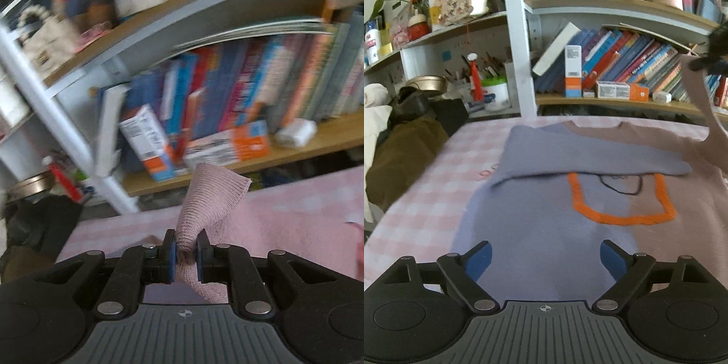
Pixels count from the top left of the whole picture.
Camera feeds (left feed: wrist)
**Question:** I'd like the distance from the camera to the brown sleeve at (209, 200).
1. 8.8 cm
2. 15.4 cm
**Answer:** 2

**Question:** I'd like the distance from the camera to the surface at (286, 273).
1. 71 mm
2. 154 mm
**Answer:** 1

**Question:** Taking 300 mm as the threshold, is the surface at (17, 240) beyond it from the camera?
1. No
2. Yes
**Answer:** 2

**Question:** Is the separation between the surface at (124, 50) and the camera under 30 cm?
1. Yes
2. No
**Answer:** 2

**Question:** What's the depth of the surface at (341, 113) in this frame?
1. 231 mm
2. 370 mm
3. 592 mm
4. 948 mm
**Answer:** 2

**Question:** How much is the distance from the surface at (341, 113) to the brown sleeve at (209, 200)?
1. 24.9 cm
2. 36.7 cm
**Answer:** 2

